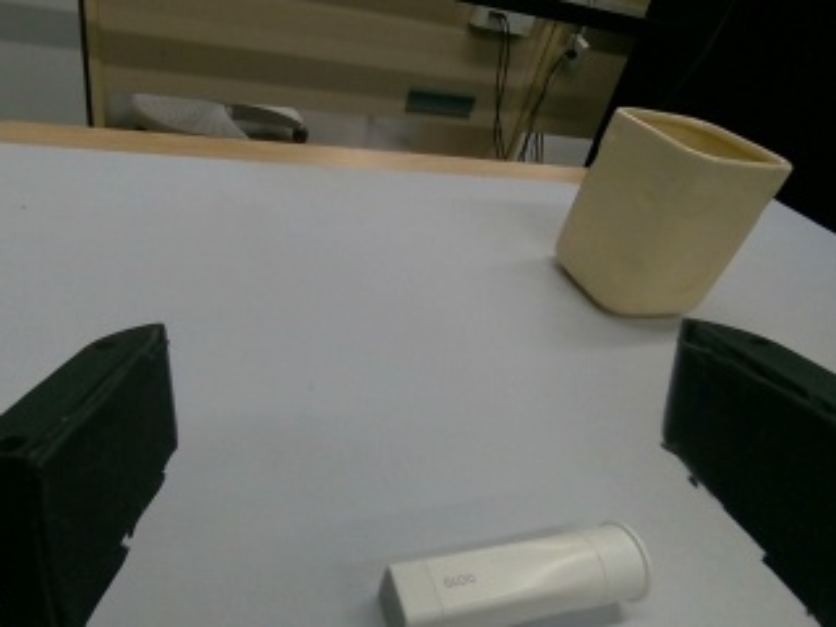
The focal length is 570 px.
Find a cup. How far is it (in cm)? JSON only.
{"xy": [683, 184], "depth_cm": 30.3}
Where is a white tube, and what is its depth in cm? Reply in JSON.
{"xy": [505, 583], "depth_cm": 17.7}
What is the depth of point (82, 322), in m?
0.26
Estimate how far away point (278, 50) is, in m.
1.39
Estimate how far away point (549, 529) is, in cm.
22.0
